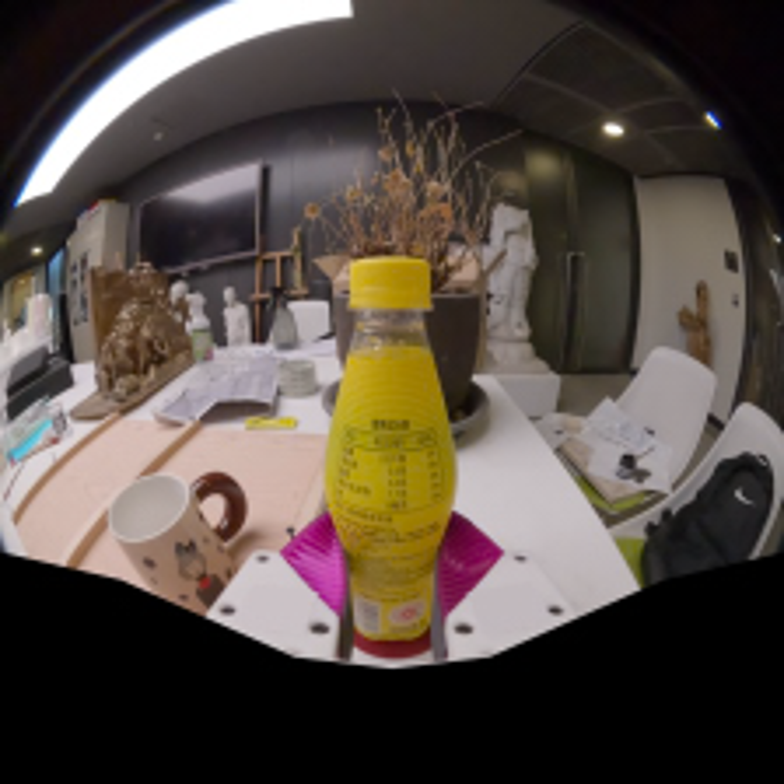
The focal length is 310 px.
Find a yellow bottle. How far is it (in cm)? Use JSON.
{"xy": [390, 453], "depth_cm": 9.8}
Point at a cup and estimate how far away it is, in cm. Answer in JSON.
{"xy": [159, 519], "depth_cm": 19.2}
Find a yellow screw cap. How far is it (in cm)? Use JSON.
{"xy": [386, 281], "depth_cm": 9.8}
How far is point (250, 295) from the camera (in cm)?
235.6
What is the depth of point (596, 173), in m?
2.13
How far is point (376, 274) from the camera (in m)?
0.10
